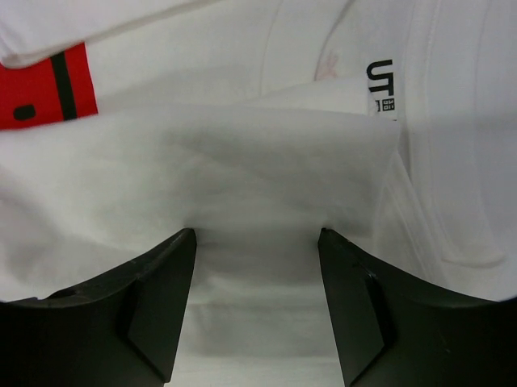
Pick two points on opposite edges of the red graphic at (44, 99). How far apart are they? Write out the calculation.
True size ≈ 2.6 cm
Opposite edges: (38, 63), (49, 123)
Size in pixels = √((49 - 38)² + (123 - 63)²) = 61 px
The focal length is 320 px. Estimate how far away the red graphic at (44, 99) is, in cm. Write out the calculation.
Distance from the camera = focal length · true size / size in pixels = 320 · 2.6 / 61 = 13.6 cm
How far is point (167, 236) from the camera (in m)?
0.145
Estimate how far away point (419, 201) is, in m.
0.143
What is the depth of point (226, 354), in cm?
15.8
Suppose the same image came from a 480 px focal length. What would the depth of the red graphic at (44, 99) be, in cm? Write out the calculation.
Distance from the camera = focal length · true size / size in pixels = 480 · 2.6 / 61 = 20.5 cm
